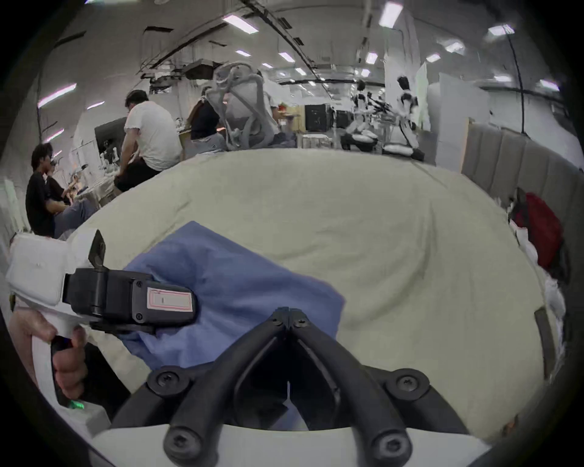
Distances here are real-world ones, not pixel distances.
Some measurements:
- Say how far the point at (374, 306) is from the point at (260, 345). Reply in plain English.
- Best guess: 6.3 inches.
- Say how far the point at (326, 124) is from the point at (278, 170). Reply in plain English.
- Best guess: 264.0 inches.
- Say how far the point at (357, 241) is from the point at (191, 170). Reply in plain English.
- Best guess: 35.0 inches.
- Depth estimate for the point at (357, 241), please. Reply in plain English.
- 10.6 inches, roughly.
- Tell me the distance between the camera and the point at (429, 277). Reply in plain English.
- Depth: 7.8 inches.
